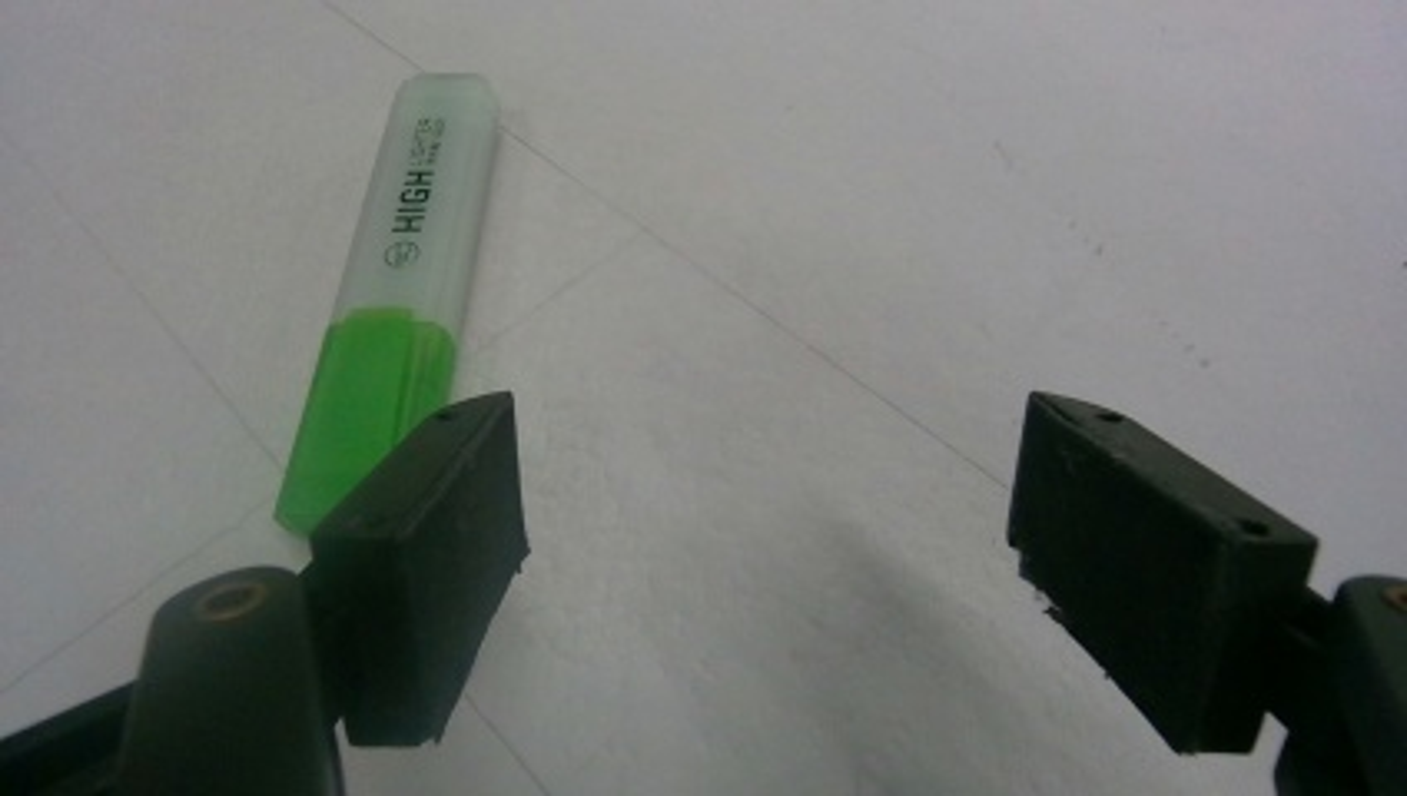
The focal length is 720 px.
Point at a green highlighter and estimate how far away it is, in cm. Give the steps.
Position in the image: (383, 376)
Edges: (340, 292), (458, 325)
Size in the image = sqrt((458 - 340)**2 + (325 - 292)**2) = 123 px
Actual size ~ 2.4 cm
Depth = focal length * actual size / size in the image = 720 * 2.4 / 123 = 14.0 cm
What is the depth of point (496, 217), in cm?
17.3
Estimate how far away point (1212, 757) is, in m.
0.110
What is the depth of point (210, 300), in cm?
15.9
